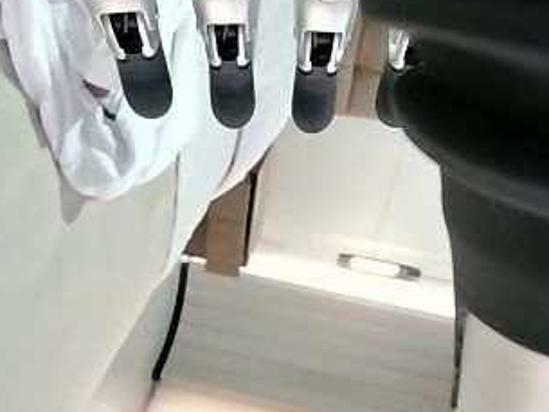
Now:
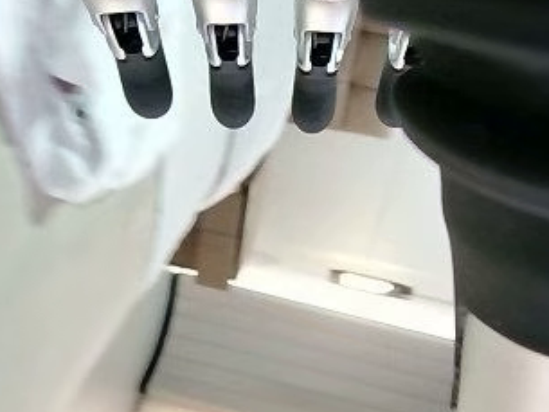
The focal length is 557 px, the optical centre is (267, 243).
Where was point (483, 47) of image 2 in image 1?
on the gripper
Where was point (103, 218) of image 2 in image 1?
[127, 212]
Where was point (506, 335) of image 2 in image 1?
on the gripper
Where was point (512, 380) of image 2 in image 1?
on the gripper
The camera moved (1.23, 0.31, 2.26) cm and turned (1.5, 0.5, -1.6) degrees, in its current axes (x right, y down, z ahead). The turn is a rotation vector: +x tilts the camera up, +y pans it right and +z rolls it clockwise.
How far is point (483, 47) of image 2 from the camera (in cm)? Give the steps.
In image 1: it moves with the camera, so can't triangulate
Estimated depth ≈ 4.8 cm
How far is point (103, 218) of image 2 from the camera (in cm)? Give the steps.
In image 1: (127, 212)
Lens distortion: small
Corrected for the turn = (127, 212) rotated by (-1.5, -0.5, 1.6) degrees = (123, 223)
Shift in x = 123 - 103 = 20 px
Pixels from centre = 123 - 267 = -144 px
Depth = (focal length · move right - pixels from centre · move ahead) / shift = (557 · 1.23 - (-144) · 2.26) / 20 = (685.11 - (-325.44)) / 20 = 1010.55 / 20 = 50.5 cm
